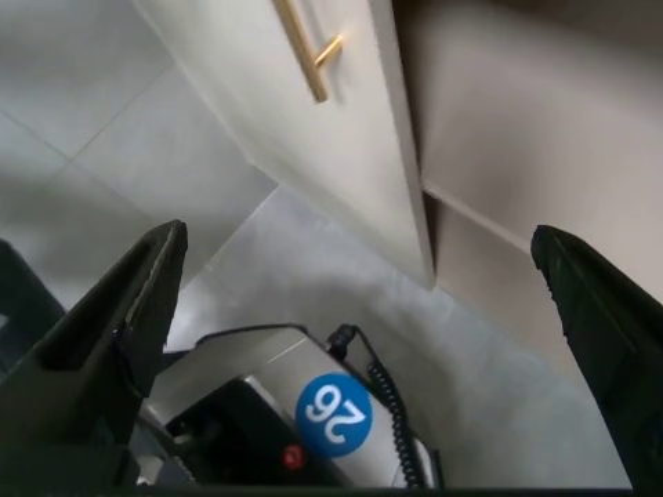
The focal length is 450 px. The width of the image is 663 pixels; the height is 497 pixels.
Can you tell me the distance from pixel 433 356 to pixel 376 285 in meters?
0.164

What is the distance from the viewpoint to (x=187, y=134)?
0.713 metres

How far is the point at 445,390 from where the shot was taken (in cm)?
71.6

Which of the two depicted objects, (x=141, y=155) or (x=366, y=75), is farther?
(x=141, y=155)

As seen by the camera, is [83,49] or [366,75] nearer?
[366,75]

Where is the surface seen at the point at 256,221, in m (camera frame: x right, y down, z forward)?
(-0.159, -0.057, 0.950)

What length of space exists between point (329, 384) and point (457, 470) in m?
0.236

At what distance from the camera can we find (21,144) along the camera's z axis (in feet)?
1.831

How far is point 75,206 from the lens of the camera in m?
0.660

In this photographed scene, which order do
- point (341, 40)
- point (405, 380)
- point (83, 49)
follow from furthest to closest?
point (405, 380) → point (83, 49) → point (341, 40)

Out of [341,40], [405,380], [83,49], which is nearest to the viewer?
[341,40]

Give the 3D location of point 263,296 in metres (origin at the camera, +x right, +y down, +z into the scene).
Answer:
(-0.134, 0.094, 0.887)

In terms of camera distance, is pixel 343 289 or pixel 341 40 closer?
pixel 341 40

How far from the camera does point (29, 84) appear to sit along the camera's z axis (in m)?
0.522

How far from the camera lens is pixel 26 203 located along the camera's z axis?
0.612m

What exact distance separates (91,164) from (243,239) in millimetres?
364

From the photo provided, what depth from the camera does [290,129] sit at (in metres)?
0.469

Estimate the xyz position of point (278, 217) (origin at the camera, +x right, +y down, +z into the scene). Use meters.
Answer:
(-0.111, -0.065, 0.940)

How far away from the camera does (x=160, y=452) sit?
37.7cm

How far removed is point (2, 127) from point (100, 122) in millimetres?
113

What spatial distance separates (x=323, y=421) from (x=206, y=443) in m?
0.164

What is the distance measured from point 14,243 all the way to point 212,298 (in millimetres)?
373

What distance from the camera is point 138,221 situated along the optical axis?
754 millimetres
